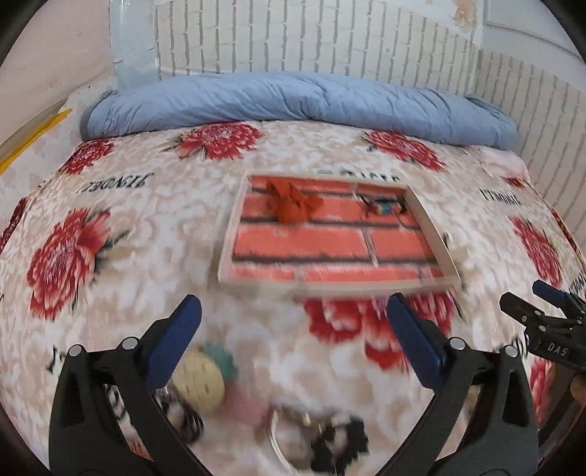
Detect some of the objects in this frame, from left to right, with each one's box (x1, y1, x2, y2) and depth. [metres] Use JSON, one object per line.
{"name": "colorful hair tie", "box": [202, 343, 238, 383], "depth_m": 0.184}
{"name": "brick-patterned tray", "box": [218, 172, 460, 297], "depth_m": 0.326}
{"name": "orange cloth", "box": [267, 178, 323, 224], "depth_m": 0.346}

